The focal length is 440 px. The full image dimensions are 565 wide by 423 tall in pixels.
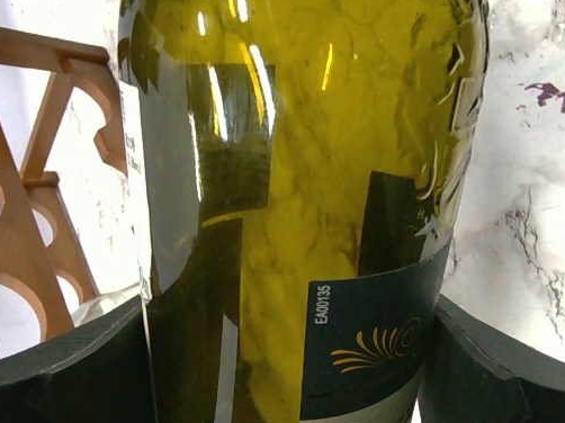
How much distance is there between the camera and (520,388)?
0.062 m

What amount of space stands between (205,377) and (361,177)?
50 millimetres

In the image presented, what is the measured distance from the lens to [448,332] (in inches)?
3.79

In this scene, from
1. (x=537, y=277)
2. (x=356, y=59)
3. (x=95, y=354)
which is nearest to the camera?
(x=356, y=59)

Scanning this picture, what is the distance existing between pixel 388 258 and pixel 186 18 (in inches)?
2.04

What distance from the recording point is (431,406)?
0.109 metres

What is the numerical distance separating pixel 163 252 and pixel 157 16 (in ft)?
0.135

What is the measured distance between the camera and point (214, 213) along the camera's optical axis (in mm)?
77

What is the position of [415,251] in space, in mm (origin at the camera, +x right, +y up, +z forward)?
(25, -8, 82)

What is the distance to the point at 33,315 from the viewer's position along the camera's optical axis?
23.61 inches

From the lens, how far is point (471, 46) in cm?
7.5

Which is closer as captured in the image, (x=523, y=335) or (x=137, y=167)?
(x=137, y=167)

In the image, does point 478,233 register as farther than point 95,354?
Yes

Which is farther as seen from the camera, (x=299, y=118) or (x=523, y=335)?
(x=523, y=335)

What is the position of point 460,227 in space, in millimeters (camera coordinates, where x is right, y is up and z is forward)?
(94, -9, 226)

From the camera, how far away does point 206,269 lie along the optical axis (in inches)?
3.17

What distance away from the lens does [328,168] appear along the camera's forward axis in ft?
0.235

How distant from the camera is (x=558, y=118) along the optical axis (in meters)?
0.191

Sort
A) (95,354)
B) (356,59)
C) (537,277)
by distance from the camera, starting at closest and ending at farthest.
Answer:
(356,59), (95,354), (537,277)

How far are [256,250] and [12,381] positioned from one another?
0.042 metres

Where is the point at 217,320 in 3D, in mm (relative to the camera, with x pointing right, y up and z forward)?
(-12, -20, 82)

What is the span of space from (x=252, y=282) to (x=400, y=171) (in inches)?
1.26
